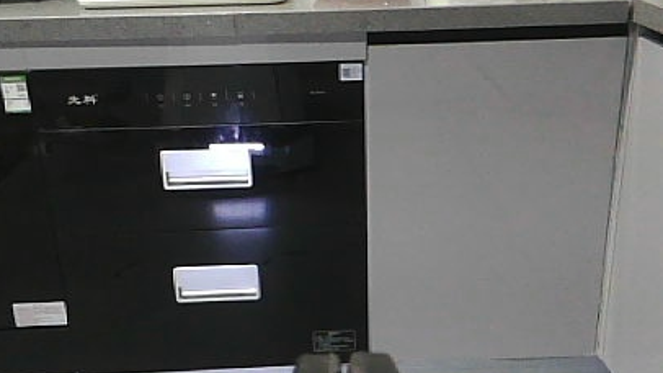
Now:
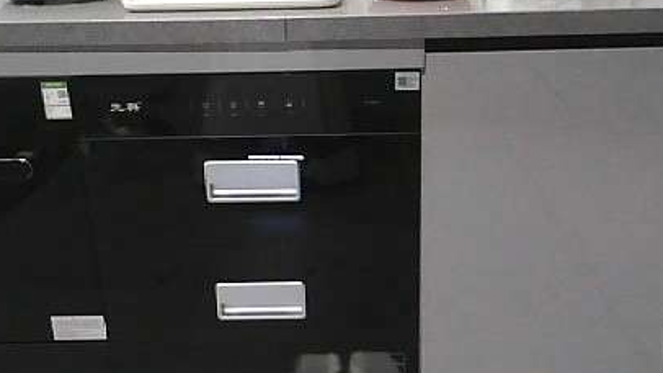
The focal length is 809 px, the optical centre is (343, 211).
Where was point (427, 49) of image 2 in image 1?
[368, 42]
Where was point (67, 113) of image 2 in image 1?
[26, 107]
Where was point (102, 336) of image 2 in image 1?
[63, 321]
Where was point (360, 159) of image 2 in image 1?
[308, 146]
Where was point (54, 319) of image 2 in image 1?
[16, 306]
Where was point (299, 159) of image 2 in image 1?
[253, 147]
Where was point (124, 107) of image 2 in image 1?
[82, 99]
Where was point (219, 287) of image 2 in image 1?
[177, 271]
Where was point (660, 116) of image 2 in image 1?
[584, 103]
